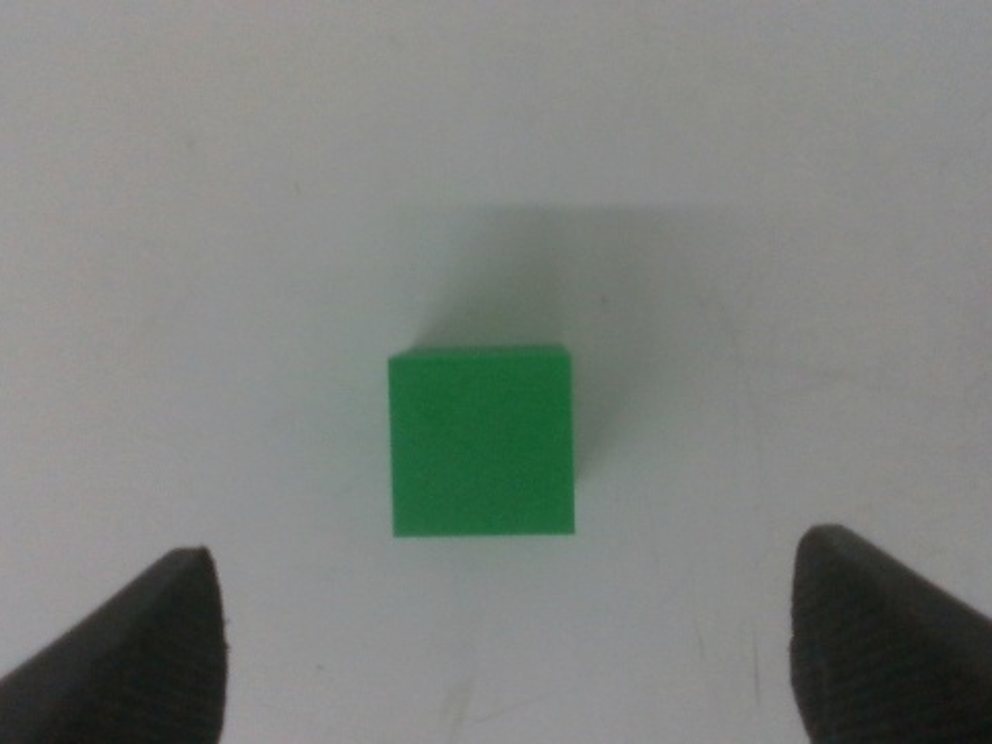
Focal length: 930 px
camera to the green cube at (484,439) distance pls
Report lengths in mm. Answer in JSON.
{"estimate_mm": 246}

